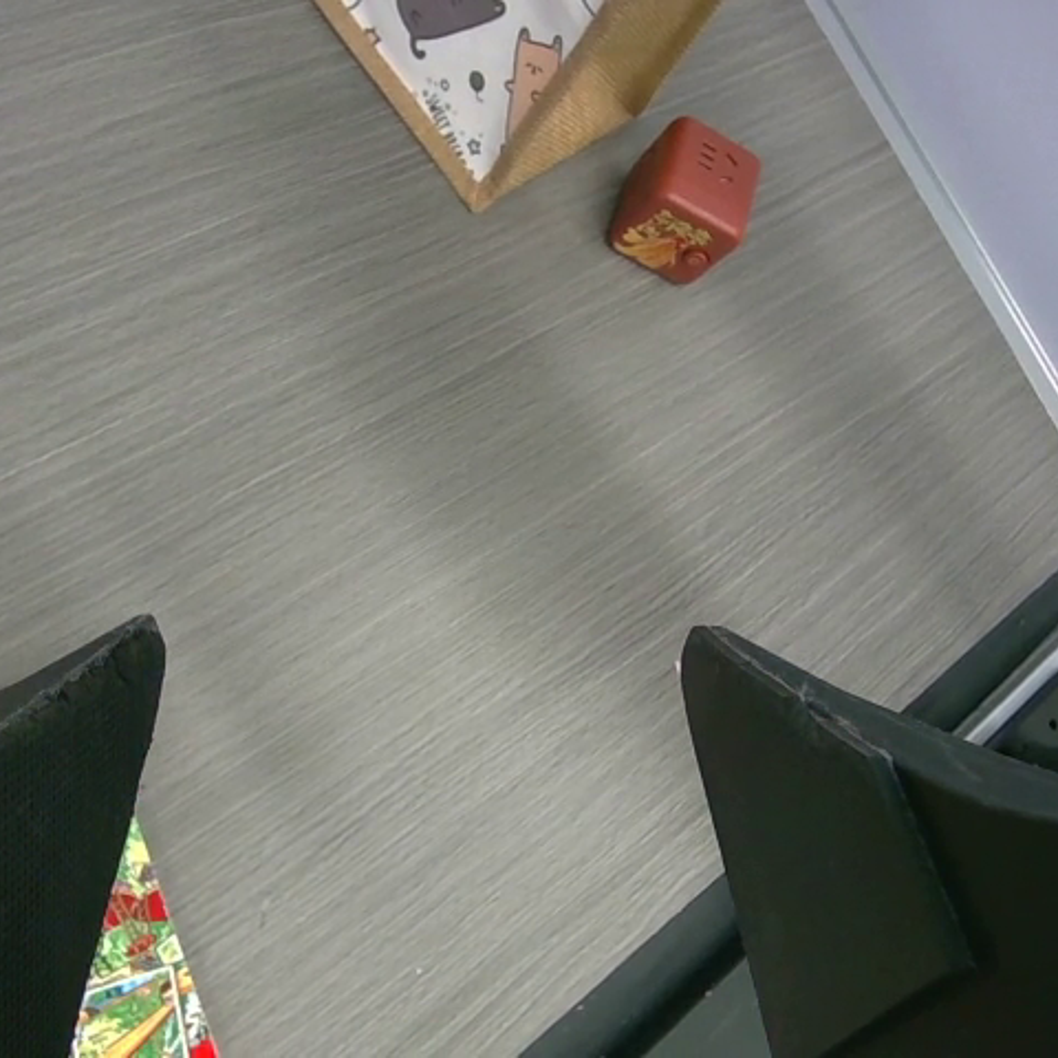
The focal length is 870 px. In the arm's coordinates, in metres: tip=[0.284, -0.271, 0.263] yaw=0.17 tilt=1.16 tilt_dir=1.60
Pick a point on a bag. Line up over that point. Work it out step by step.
Bag: pixel (503, 87)
Spot straight below the gripper: (256, 716)
Gap right in the image ≈ 0.105 m
Gap up in the image ≈ 0.321 m
Image right, in the arm's axes = (cos(yaw), sin(yaw)) = (cos(0.17), sin(0.17)) = (0.986, 0.169)
Image up, in the arm's axes = (-sin(yaw), cos(yaw)) = (-0.169, 0.986)
Move = gap right × image right + gap up × image up = 0.105 × (0.986, 0.169) + 0.321 × (-0.169, 0.986) = (0.049, 0.334) m
Goal = tip + move = (0.284, -0.271) + (0.049, 0.334) = (0.333, 0.063) m
Length of the move = √(0.049² + 0.334²) = 0.338 m
Lined up already (within 0.02 m)? 0.338 ≥ 0.02, so no
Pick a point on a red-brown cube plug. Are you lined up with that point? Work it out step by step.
Red-brown cube plug: pixel (684, 203)
Spot straight below the gripper: (256, 716)
Gap right in the image ≈ 0.193 m
Gap up in the image ≈ 0.254 m
Image right, in the arm's axes = (cos(yaw), sin(yaw)) = (cos(0.17), sin(0.17)) = (0.986, 0.169)
Image up, in the arm's axes = (-sin(yaw), cos(yaw)) = (-0.169, 0.986)
Move = gap right × image right + gap up × image up = 0.193 × (0.986, 0.169) + 0.254 × (-0.169, 0.986) = (0.147, 0.283) m
Goal = tip + move = (0.284, -0.271) + (0.147, 0.283) = (0.431, 0.012) m
Length of the move = √(0.147² + 0.283²) = 0.319 m
Lined up (within 0.02 m)? 0.319 ≥ 0.02, so no
